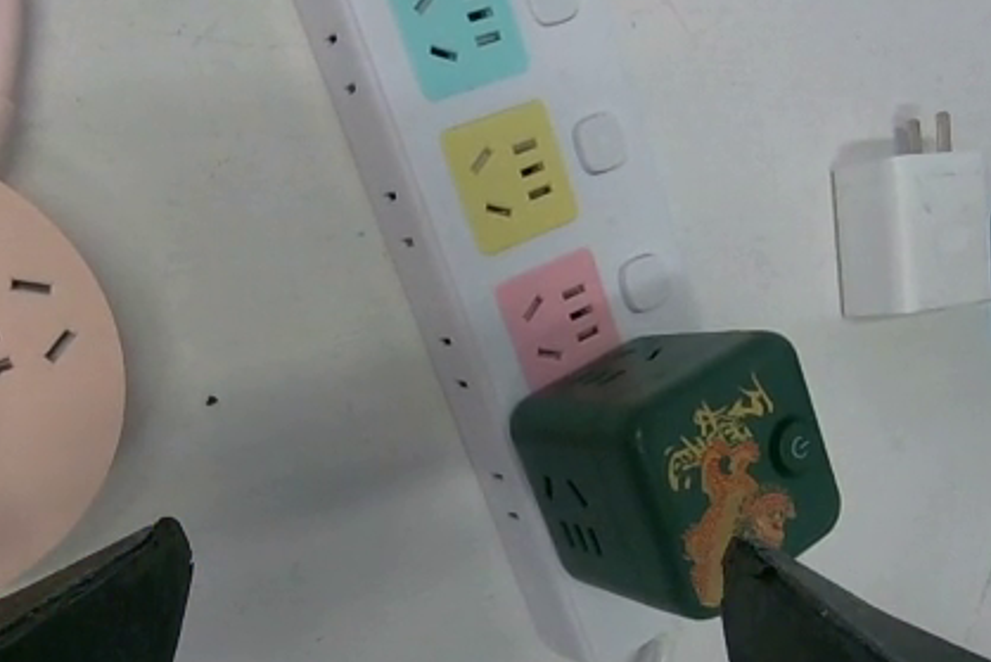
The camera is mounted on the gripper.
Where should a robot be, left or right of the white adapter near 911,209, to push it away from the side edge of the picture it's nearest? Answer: right
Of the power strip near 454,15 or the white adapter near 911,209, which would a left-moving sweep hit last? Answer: the power strip
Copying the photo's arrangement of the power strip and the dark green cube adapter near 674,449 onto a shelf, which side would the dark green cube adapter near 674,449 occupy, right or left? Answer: right
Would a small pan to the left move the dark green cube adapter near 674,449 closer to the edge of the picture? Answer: yes
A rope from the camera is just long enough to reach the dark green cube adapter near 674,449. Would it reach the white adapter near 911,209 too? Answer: no
